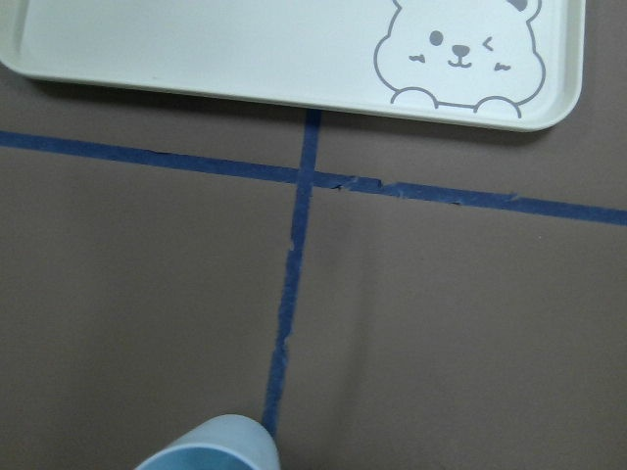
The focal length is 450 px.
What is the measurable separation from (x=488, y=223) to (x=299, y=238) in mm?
121

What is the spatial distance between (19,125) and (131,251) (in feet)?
0.369

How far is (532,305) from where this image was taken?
0.284 meters

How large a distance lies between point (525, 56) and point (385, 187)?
0.425ft

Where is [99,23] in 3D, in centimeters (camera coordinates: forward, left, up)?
(30.1, 14.3, 14.0)

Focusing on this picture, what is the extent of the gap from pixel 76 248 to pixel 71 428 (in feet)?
0.360

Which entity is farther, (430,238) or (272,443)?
(430,238)

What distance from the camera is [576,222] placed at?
290mm

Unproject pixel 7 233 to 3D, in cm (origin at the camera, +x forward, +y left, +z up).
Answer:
(28.6, 19.5, 0.0)

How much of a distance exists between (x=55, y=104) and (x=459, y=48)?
26.9 cm

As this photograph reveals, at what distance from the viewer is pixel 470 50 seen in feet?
0.986

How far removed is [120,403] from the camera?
10.86 inches

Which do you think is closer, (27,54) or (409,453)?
(409,453)

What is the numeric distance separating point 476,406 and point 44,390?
265mm

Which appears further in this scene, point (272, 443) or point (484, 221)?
point (484, 221)

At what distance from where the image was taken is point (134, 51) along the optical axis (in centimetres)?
29.9

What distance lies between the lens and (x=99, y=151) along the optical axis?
0.293 m

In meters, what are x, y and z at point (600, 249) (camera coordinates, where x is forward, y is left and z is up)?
(0.288, -0.182, -0.010)

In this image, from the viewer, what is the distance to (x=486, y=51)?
0.301 metres

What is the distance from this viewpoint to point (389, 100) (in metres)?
0.296

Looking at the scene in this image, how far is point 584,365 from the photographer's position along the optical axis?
0.281 meters
